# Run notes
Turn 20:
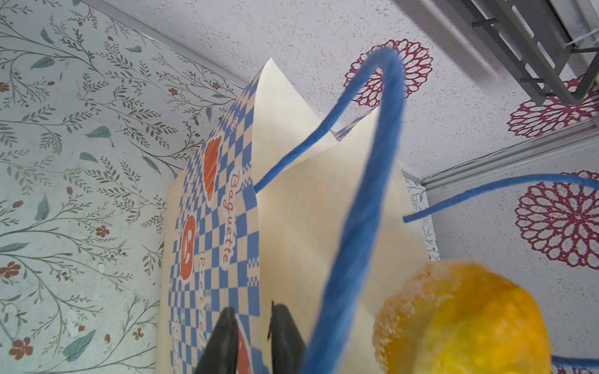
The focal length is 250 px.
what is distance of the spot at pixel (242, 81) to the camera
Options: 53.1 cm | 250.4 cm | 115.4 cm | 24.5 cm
53.1 cm
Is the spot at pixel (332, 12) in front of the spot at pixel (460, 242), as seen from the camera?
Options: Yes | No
Yes
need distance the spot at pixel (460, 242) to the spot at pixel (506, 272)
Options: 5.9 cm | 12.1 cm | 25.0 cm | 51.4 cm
12.1 cm
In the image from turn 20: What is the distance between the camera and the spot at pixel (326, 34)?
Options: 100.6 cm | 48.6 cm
48.6 cm
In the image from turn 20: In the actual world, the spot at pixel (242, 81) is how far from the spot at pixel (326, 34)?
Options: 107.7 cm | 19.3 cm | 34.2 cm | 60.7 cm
19.3 cm
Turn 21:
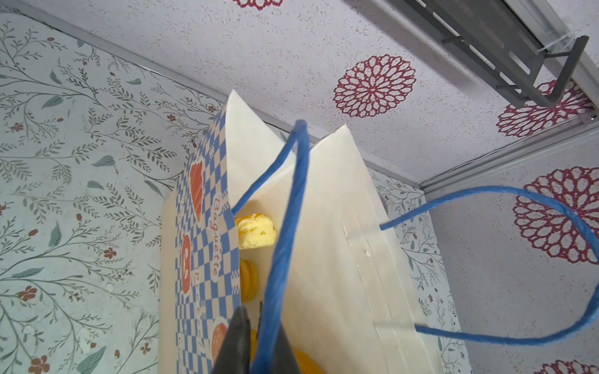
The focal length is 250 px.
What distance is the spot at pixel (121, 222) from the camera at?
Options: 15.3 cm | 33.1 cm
33.1 cm
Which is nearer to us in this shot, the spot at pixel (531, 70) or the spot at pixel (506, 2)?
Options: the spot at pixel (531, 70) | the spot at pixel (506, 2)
the spot at pixel (506, 2)
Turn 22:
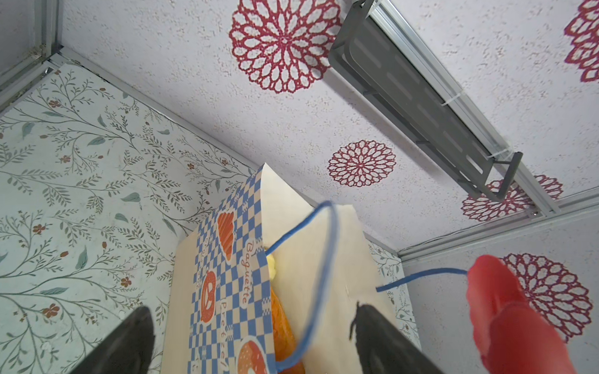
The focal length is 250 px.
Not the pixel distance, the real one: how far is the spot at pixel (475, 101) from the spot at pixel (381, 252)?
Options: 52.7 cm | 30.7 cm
52.7 cm
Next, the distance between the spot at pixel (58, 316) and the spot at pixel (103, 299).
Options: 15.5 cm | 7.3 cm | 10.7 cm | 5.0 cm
5.0 cm
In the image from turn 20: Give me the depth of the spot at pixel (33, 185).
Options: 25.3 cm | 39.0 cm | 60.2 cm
25.3 cm
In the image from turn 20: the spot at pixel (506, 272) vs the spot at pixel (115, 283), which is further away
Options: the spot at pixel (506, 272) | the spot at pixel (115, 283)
the spot at pixel (506, 272)
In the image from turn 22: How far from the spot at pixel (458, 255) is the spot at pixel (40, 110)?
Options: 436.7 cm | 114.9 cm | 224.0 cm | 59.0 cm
114.9 cm
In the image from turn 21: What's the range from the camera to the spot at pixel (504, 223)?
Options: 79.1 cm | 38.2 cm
79.1 cm
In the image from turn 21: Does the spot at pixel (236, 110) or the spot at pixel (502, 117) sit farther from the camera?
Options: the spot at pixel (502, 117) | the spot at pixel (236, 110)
the spot at pixel (502, 117)
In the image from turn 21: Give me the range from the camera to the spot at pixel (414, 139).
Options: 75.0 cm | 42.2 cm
75.0 cm
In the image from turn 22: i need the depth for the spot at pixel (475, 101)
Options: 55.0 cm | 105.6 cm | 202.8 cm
55.0 cm
